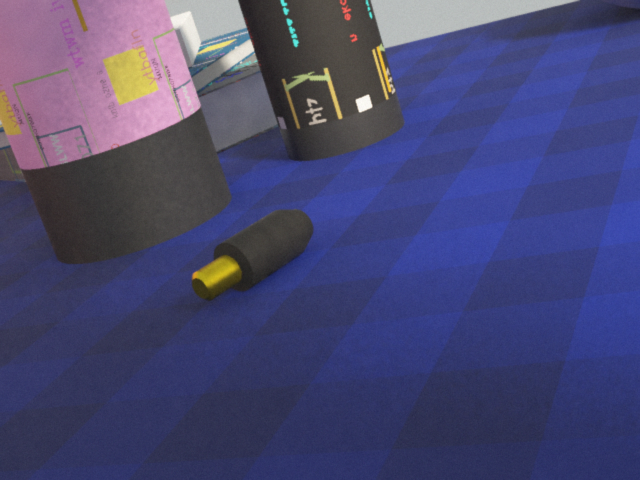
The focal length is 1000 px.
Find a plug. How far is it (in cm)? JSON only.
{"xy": [254, 253], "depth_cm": 29.5}
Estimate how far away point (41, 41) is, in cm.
35.6
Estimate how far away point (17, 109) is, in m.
0.370
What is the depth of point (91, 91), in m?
0.362
